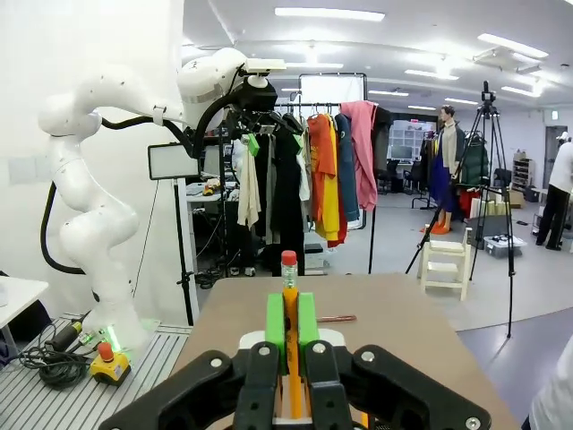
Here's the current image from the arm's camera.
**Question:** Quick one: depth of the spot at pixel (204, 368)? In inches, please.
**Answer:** Roughly 3.9 in.

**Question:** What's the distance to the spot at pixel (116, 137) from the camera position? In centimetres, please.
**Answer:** That's 150.1 cm.

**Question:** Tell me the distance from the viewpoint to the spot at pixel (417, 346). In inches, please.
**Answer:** 24.4 in from the camera.

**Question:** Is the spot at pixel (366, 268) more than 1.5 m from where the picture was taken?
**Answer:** yes

